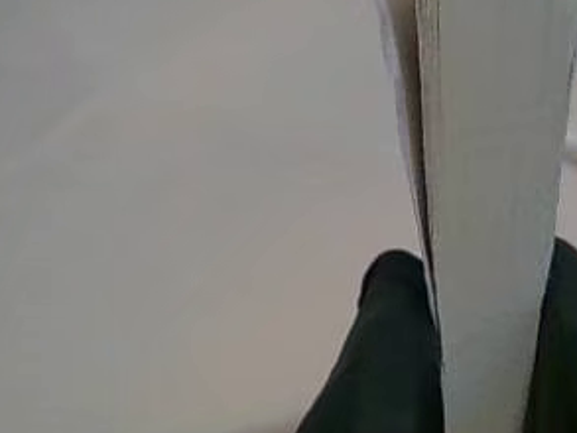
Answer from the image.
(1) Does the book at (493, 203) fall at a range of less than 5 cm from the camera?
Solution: no
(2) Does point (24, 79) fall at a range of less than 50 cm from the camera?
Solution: no
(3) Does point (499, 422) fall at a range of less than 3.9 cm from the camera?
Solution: no
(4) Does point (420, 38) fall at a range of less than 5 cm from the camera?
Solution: no
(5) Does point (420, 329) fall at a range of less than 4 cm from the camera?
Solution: no
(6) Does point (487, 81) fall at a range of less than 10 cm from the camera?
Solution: yes
